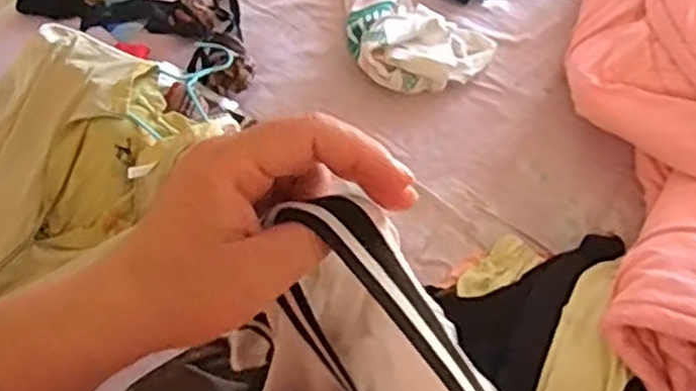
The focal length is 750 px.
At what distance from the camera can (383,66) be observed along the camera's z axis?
3.503 feet

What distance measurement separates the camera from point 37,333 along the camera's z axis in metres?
0.294

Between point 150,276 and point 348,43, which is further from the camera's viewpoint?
point 348,43

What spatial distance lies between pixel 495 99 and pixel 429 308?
33.95 inches

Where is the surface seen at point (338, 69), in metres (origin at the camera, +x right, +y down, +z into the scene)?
(-0.017, -0.189, 1.122)

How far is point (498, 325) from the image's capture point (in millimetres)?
957

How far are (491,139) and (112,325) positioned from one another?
899 mm

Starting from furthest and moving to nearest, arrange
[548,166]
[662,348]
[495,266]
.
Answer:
[548,166] > [495,266] > [662,348]

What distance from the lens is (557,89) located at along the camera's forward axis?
116.6cm

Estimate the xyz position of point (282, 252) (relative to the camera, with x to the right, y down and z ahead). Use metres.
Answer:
(-0.027, 0.023, 0.304)

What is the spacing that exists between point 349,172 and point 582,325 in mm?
706

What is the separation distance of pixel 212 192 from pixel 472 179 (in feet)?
2.787

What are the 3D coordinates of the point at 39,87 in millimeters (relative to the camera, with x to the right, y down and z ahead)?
(-412, -145, 939)

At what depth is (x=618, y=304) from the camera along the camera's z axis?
0.907 metres

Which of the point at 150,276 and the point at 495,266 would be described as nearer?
the point at 150,276

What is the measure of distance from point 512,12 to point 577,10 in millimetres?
89

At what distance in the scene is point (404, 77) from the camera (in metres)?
1.087

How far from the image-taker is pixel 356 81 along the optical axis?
3.683ft

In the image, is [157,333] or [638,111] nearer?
[157,333]

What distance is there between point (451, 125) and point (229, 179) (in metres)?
0.872

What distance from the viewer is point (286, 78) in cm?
109.7

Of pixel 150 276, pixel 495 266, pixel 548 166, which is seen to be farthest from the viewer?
pixel 548 166

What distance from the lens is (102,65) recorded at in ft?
3.128
